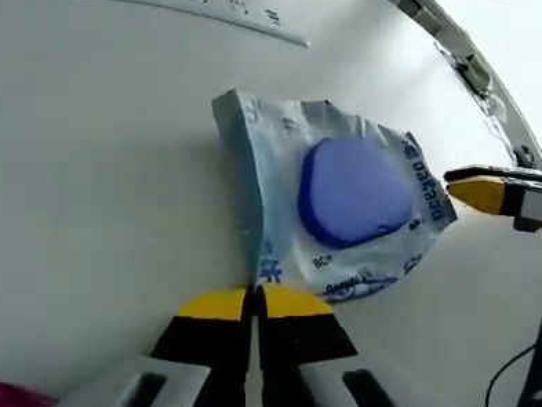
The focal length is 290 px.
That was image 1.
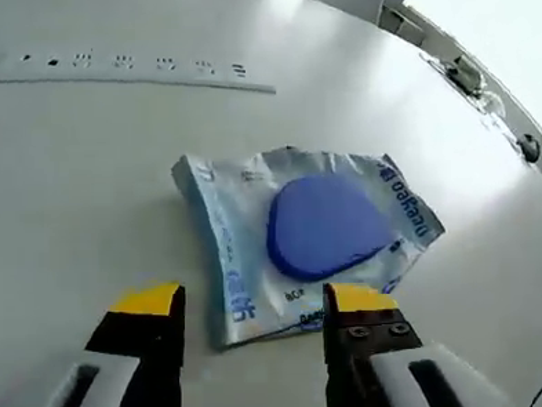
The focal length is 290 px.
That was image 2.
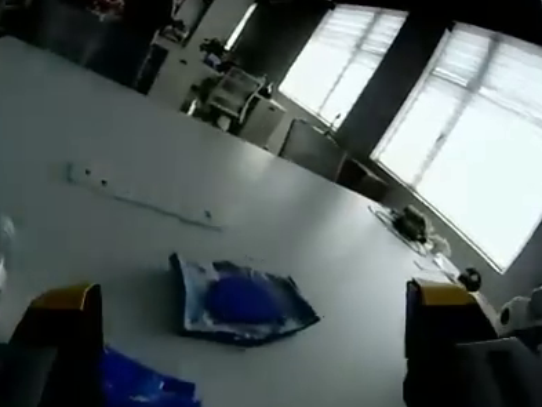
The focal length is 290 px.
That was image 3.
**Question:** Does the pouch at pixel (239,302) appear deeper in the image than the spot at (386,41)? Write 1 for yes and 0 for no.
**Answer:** 0

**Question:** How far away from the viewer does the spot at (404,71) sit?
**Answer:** 263.1 cm

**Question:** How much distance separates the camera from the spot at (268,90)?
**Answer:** 345.8 cm

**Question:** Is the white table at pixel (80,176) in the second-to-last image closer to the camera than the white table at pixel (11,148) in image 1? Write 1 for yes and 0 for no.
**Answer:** 0

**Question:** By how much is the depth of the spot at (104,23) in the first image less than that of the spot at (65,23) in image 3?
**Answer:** 52.9 cm

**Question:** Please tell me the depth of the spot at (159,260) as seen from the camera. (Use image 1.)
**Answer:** 11.4 cm

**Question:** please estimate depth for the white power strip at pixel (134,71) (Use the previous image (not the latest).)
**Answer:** 22.5 cm

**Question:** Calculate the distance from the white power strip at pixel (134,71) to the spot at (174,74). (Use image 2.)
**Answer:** 3.9 cm

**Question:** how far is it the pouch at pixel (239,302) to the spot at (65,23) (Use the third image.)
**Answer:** 103.2 cm

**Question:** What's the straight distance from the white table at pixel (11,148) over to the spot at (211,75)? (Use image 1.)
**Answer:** 12.9 cm

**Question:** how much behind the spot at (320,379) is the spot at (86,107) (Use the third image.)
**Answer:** 21.2 cm

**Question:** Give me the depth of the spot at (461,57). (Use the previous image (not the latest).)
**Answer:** 103.3 cm

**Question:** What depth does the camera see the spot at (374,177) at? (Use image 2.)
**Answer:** 25.3 cm

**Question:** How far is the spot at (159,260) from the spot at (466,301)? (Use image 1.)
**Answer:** 28.7 cm

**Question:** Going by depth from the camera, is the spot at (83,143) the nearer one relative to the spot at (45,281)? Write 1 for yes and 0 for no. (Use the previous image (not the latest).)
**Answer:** 0

